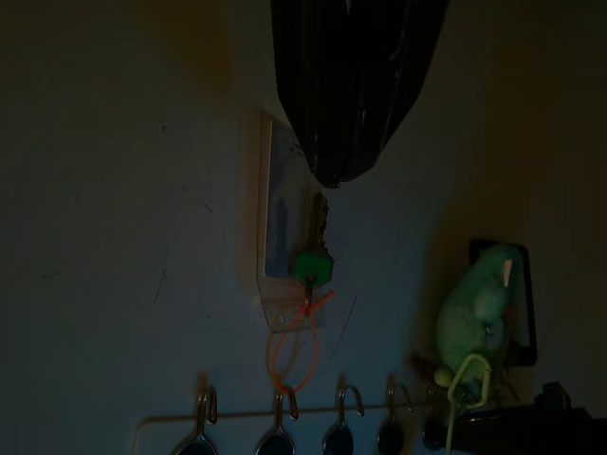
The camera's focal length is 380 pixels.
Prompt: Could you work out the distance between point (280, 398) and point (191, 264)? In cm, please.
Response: 8.0 centimetres.

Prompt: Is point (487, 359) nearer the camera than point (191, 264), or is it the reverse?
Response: Point (191, 264).

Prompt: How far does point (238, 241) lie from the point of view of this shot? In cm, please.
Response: 17.4 centimetres.

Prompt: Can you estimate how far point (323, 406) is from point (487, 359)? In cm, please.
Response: 10.1 centimetres.

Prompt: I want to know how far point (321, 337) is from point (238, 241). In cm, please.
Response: 7.1 centimetres.

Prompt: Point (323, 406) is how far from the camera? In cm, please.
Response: 19.7 centimetres.

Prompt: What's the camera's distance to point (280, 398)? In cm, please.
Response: 18.5 centimetres.

